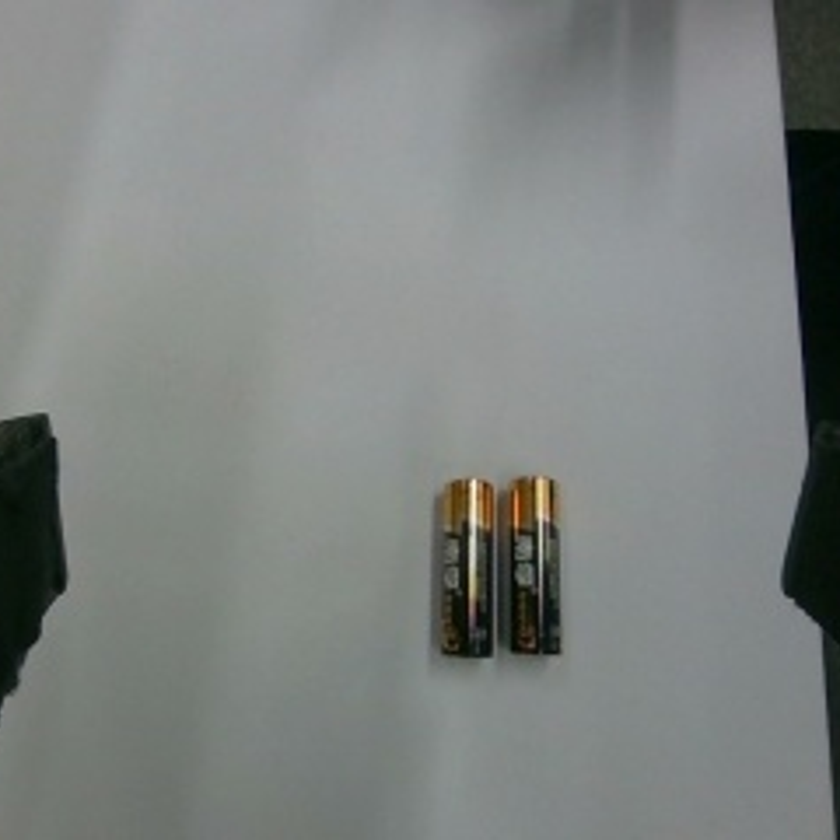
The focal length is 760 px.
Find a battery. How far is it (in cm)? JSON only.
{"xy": [470, 516], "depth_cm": 21.6}
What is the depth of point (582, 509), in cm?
22.7
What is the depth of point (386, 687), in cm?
21.3
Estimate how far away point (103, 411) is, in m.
0.24
